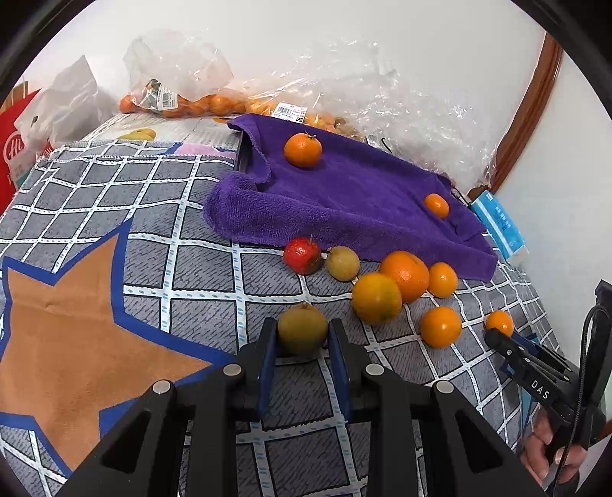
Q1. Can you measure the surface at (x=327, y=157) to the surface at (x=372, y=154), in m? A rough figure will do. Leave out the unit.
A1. 0.08

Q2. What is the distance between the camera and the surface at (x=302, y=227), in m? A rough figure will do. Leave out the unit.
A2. 0.15

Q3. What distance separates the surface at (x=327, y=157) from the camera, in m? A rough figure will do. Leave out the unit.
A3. 0.30

